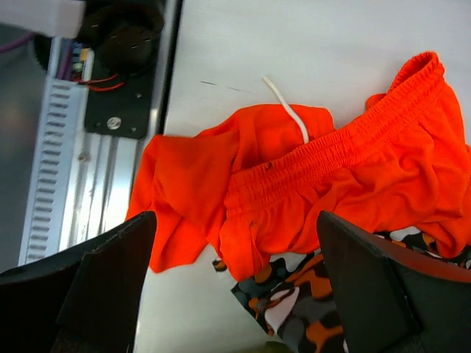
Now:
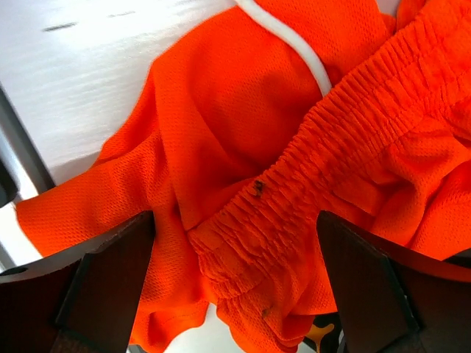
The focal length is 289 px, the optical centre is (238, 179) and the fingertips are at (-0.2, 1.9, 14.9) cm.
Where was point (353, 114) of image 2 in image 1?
[315, 156]
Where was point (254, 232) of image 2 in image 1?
[260, 185]
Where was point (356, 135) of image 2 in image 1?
[314, 164]
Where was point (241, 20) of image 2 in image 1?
[281, 109]
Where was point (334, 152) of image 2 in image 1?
[303, 169]
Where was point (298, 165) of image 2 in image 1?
[287, 166]
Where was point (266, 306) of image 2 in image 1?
[253, 220]
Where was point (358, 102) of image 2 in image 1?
[318, 151]
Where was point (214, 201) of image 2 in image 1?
[247, 166]
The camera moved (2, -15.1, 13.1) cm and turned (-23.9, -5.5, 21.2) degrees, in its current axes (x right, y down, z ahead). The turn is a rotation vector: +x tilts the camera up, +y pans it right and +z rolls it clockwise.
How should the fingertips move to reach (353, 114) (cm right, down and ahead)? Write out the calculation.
Same point in image 1: (315, 156)
Lens distortion: small
With the camera's turn undone = (315, 156) rotated by (23.9, 5.5, -21.2) degrees = (319, -17)
Parallax in y = -17 − 114 = -131 px
Pixels from centre = -17 − 179 = -196 px
Depth = (focal length × move down − pixels from centre × move ahead) ÷ parallax = (289 × (-15.1) − (-196) × 13.1) ÷ (-131) = (-4363.9 − (-2567.6)) ÷ (-131) = -1796.3 ÷ (-131) = 13.7 cm
Right of the camera = (x − centre x) × depth ÷ focal length = (353 − 238) × 13.7 ÷ 289 = 5.5 cm
Down from the camera = (y − centre y) × depth ÷ focal length = (114 − 179) × 13.7 ÷ 289 = -3.1 cm
Offset = (right, down, depth) − fingertips = (5.5, -3.1, 13.7) − (-0.2, 1.9, 14.9) = (5.7, -5.0, -1.2) cm
Between the fingers? no
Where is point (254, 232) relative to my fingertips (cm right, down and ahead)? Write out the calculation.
Same point in image 1: (260, 185)
Lens distortion: small
With the camera's turn undone = (260, 185) rotated by (23.9, 5.5, -21.2) degrees = (268, 45)
Parallax in y = 45 − 232 = -187 px
Pixels from centre = 45 − 179 = -134 px
Depth = (focal length × move down − pixels from centre × move ahead) ÷ parallax = (289 × (-15.1) − (-134) × 13.1) ÷ (-187) = (-4363.9 − (-1755.4)) ÷ (-187) = -2608.5 ÷ (-187) = 13.9 cm
Right of the camera = (x − centre x) × depth ÷ focal length = (254 − 238) × 13.9 ÷ 289 = 0.8 cm
Down from the camera = (y − centre y) × depth ÷ focal length = (232 − 179) × 13.9 ÷ 289 = 2.5 cm
Offset = (right, down, depth) − fingertips = (0.8, 2.5, 13.9) − (-0.2, 1.9, 14.9) = (1.0, 0.6, -1.0) cm
Between the fingers? yes
